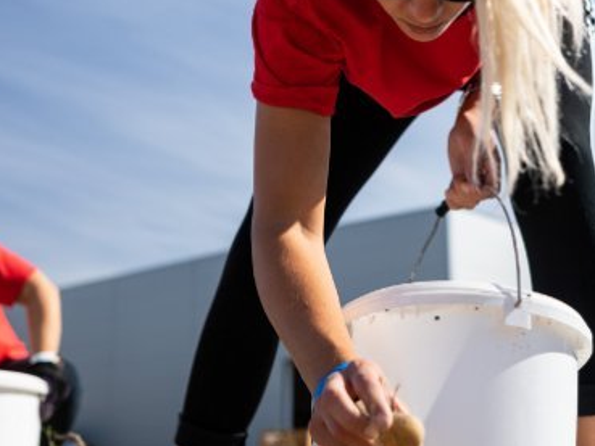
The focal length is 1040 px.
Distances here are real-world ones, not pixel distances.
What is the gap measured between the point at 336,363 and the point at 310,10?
0.60 meters

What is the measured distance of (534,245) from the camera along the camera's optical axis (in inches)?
80.2

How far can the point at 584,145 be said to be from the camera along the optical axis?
2020mm

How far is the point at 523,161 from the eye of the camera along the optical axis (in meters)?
2.02

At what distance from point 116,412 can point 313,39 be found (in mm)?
14739

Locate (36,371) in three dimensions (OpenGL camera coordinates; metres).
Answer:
(-0.96, -0.54, -3.85)

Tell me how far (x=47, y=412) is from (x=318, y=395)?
2511 mm

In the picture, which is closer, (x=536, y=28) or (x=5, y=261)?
(x=536, y=28)

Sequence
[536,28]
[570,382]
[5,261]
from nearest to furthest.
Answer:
[536,28], [570,382], [5,261]

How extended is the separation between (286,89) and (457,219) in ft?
29.7

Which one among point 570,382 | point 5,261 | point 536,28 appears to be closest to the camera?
point 536,28

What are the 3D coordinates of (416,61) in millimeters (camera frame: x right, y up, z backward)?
(221, 298, -1914)

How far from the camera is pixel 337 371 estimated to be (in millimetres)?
1494

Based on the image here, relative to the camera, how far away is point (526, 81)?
1.48 metres

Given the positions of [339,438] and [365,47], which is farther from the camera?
[365,47]

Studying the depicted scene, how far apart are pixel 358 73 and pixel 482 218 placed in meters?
9.93

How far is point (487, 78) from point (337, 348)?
46 cm

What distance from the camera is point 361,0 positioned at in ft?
5.72

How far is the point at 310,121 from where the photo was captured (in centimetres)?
182

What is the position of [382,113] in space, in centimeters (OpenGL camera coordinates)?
(18, 23, -218)

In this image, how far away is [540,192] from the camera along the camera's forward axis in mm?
2001

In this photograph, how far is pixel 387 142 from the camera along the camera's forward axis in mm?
2278
